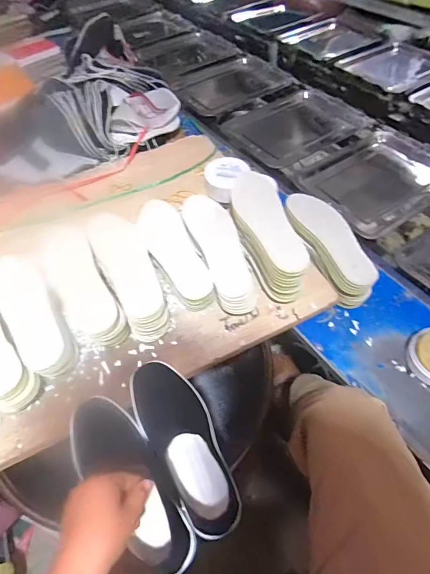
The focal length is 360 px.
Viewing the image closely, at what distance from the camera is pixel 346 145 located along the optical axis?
1098 mm

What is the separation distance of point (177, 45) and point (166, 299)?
132.1 centimetres

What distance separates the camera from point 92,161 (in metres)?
0.918

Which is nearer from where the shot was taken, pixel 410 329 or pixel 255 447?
pixel 410 329

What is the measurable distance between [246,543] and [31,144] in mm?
1174

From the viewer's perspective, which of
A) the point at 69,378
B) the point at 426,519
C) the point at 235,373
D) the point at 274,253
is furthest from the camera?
the point at 235,373

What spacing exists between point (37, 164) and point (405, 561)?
40.14 inches

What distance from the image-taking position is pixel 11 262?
689 millimetres

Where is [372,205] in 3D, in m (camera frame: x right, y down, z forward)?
(0.565, -0.293, 1.311)

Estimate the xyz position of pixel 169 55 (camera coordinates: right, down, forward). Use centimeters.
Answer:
(-19.2, -97.3, 153.0)

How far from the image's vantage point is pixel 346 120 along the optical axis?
3.555 feet

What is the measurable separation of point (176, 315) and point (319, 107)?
0.876 meters

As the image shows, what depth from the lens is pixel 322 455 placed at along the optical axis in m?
0.518

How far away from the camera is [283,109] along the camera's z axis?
125.2 cm

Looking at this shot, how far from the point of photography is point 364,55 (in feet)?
4.497

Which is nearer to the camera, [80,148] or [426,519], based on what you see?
[426,519]

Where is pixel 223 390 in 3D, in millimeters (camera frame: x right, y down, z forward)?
(25, 299, 1050)

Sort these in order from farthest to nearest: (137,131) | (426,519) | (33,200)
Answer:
(137,131) → (33,200) → (426,519)

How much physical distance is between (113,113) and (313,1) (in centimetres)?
201.9

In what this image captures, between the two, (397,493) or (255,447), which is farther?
(255,447)

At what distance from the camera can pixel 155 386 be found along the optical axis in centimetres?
57.7

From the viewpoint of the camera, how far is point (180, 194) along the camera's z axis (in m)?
0.865

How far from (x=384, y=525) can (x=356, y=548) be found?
0.048 metres
